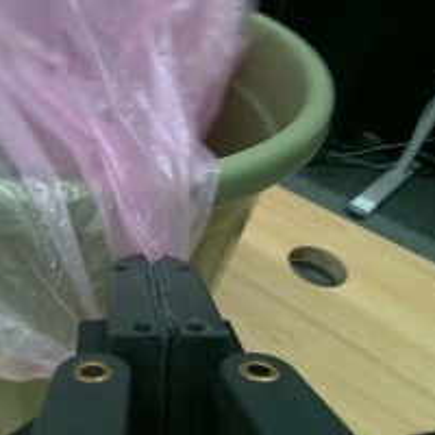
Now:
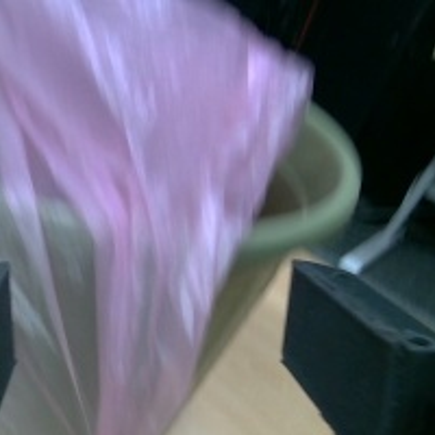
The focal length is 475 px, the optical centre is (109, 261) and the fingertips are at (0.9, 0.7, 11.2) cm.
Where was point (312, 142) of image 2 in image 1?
[277, 61]
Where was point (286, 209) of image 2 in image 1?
[256, 142]
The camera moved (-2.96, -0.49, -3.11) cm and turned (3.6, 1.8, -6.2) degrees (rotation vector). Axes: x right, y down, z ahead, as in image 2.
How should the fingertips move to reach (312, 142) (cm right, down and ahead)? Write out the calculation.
Same point in image 1: (277, 61)
Lens distortion: small
Without the rotation = (277, 61) rotated by (-3.6, -1.8, 6.2) degrees = (275, 115)
Parallax in x = 275 − 312 = -37 px
Pixels from centre = 275 − 109 = 166 px
Depth = (focal length × move right − pixels from centre × move ahead) / parallax = (475 × (-2.96) − 166 × (-3.11)) / (-37) = (-1406 − (-516.26)) / (-37) = -889.74 / (-37) = 24.0 cm
Right of the camera = (x − centre x) × depth / focal length = (312 − 109) × 24.0 / 475 = 10.3 cm
Down from the camera = (y − centre y) × depth / focal length = (142 − 261) × 24.0 / 475 = -6.0 cm
Offset = (right, down, depth) − fingertips = (10.3, -6.0, 24.0) − (0.9, 0.7, 11.2) = (9.4, -6.7, 12.8) cm
Would the fingertips close on that exact spot? no
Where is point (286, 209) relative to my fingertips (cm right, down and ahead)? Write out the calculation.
Same point in image 1: (256, 142)
Lens distortion: small
Without the rotation = (256, 142) rotated by (-3.6, -1.8, 6.2) degrees = (248, 189)
Parallax in x = 248 − 286 = -38 px
Pixels from centre = 248 − 109 = 139 px
Depth = (focal length × move right − pixels from centre × move ahead) / parallax = (475 × (-2.96) − 139 × (-3.11)) / (-38) = (-1406 − (-432.29)) / (-38) = -973.71 / (-38) = 25.6 cm
Right of the camera = (x − centre x) × depth / focal length = (286 − 109) × 25.6 / 475 = 9.5 cm
Down from the camera = (y − centre y) × depth / focal length = (209 − 261) × 25.6 / 475 = -2.8 cm
Offset = (right, down, depth) − fingertips = (9.5, -2.8, 25.6) − (0.9, 0.7, 11.2) = (8.6, -3.5, 14.4) cm
Would the fingertips close on that exact spot? no
